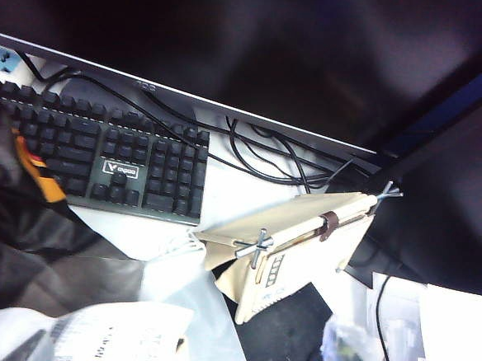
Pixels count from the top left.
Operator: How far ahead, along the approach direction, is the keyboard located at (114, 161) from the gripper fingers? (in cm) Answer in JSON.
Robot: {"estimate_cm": 36.5}
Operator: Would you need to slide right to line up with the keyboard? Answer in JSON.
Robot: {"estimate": false}
